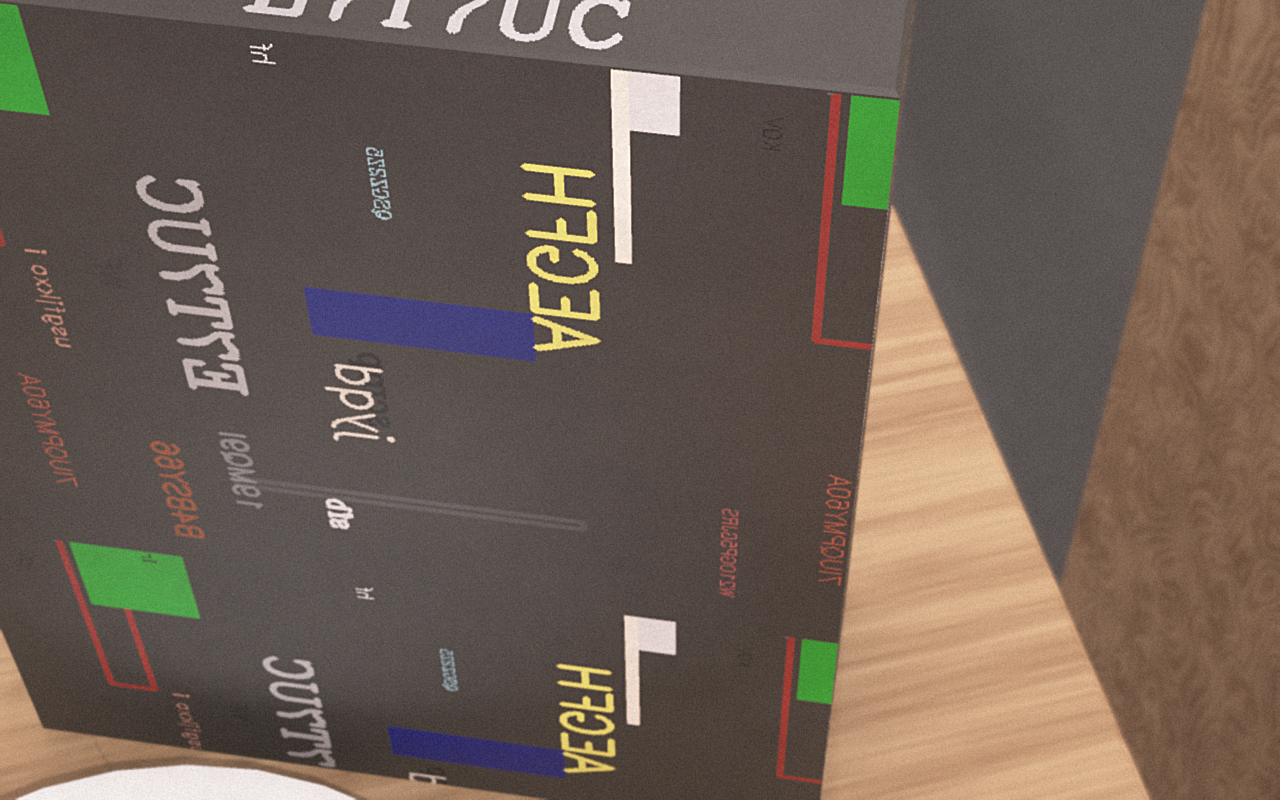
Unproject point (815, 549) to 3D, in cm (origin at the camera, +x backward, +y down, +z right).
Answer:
(-39.3, 2.5, 3.0)

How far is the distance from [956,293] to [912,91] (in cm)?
20.2

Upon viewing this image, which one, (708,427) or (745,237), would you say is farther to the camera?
(708,427)

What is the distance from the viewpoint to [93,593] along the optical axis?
445 millimetres

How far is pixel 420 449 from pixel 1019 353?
1249 mm

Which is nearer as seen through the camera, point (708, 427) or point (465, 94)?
point (465, 94)

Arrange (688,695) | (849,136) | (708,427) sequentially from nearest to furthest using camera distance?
(849,136) < (708,427) < (688,695)

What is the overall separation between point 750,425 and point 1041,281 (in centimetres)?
130.3

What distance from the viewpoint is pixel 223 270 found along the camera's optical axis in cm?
35.9

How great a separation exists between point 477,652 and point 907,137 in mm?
1332

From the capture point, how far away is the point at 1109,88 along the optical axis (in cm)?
175.7

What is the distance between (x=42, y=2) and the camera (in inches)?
12.54

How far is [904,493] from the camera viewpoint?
1.739ft

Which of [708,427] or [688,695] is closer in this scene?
[708,427]

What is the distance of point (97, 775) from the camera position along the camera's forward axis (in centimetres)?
48.8

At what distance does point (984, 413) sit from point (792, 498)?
1.205m

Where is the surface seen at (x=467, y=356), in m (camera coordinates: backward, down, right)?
(-0.366, -0.007, -0.027)

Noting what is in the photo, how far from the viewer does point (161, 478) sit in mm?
409

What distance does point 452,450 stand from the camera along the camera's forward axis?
0.387m

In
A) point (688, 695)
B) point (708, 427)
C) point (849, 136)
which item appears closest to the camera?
point (849, 136)

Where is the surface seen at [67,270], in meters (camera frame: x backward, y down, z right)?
(-0.365, -0.020, -0.091)

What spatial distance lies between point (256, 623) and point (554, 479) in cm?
8.6

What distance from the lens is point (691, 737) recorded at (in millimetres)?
452
